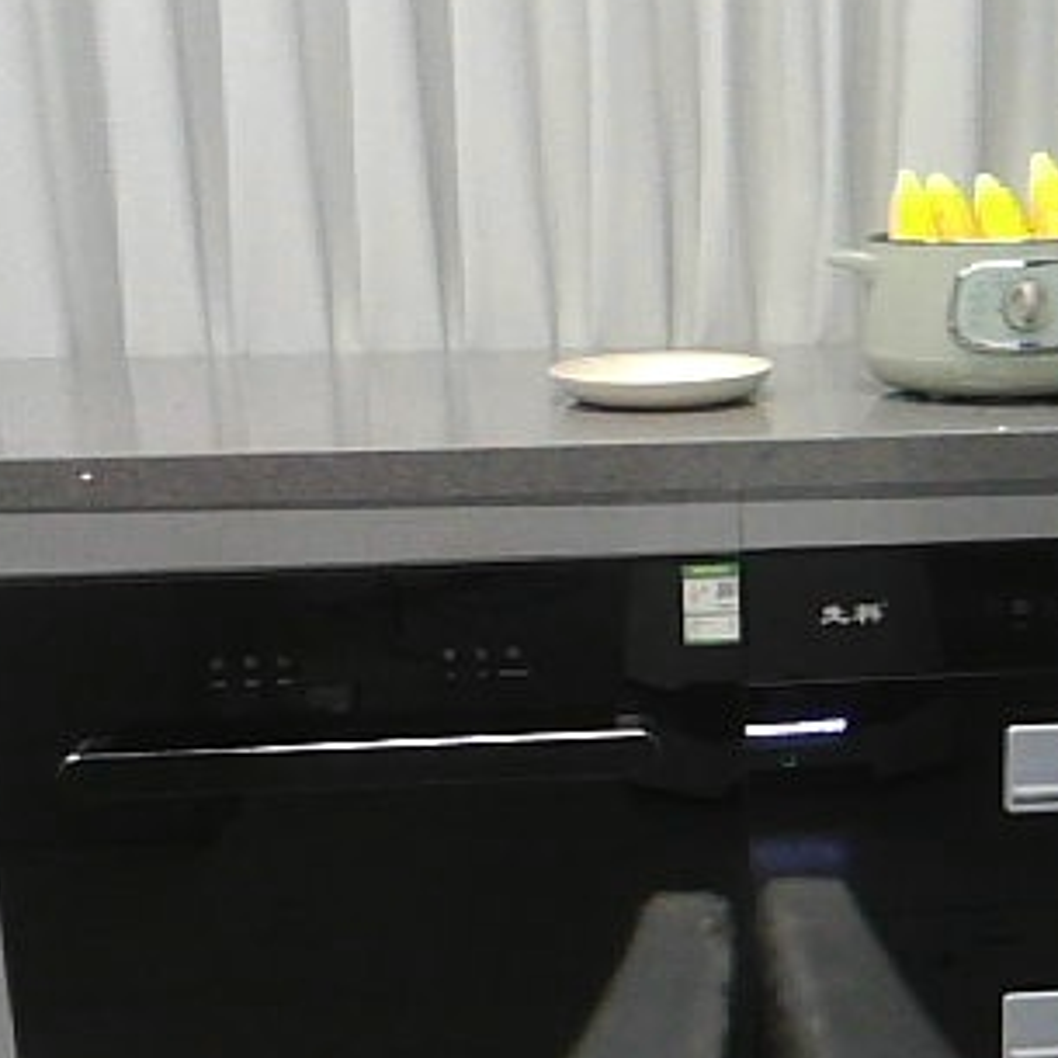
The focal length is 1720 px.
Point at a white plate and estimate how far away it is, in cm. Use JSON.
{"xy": [626, 386], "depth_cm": 146.5}
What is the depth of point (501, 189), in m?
1.881
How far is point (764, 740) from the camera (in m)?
1.331
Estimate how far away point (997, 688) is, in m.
1.341
